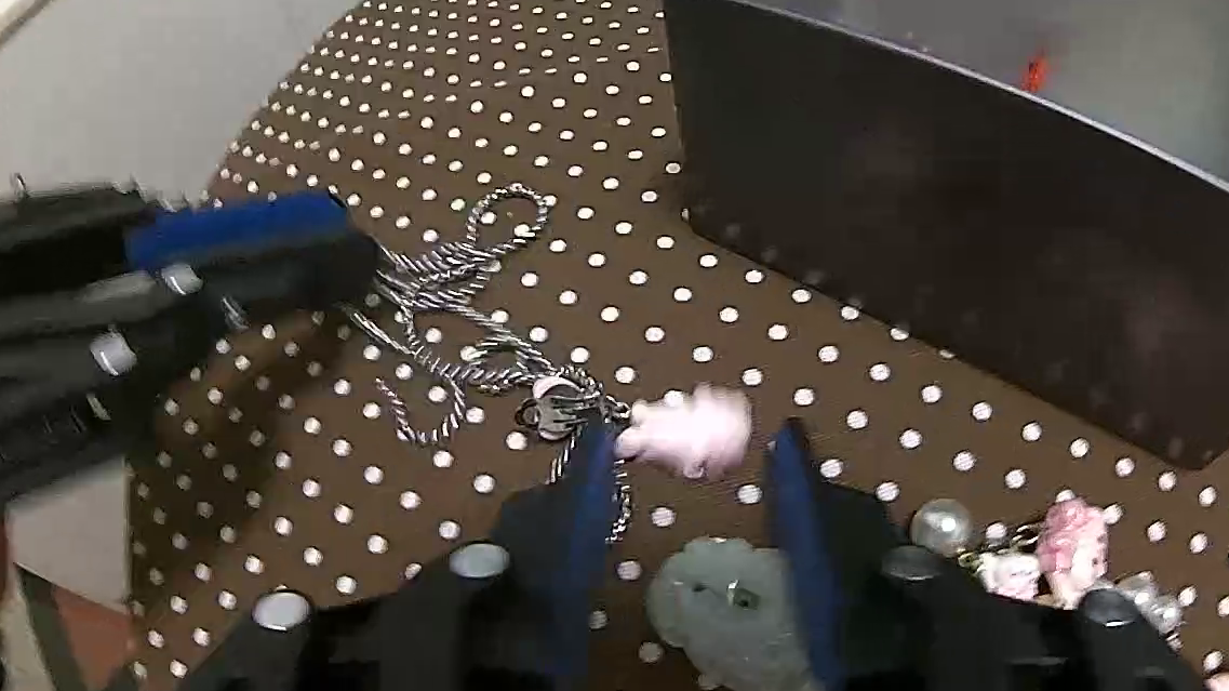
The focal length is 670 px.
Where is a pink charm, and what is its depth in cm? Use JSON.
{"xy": [700, 434], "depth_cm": 12.8}
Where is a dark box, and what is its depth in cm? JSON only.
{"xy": [1151, 238], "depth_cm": 8.6}
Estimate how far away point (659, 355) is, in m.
0.143
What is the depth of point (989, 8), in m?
0.166
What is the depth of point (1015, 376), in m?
0.128
